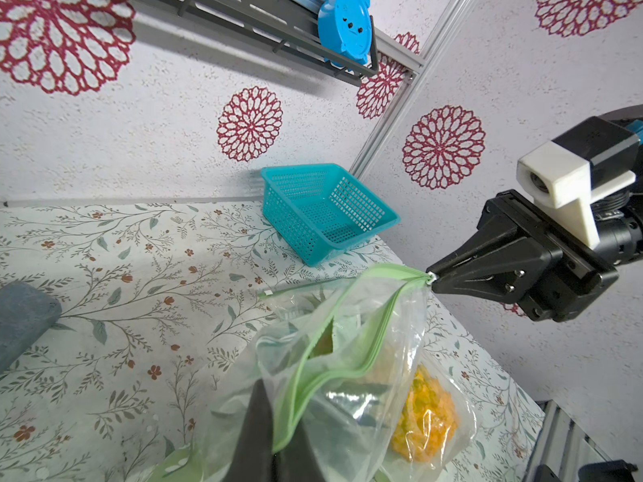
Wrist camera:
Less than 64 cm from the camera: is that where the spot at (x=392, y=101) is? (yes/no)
No
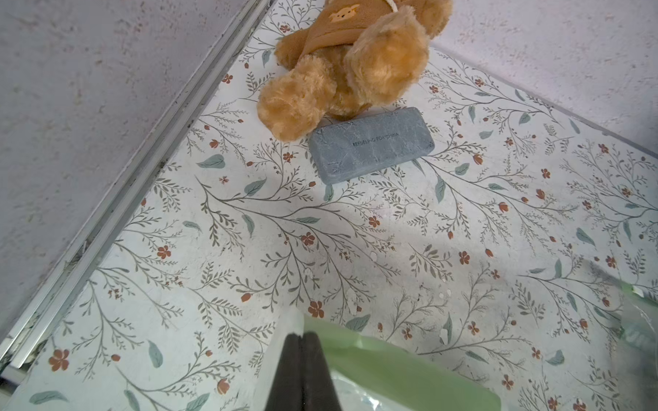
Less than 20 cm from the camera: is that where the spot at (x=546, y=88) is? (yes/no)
No
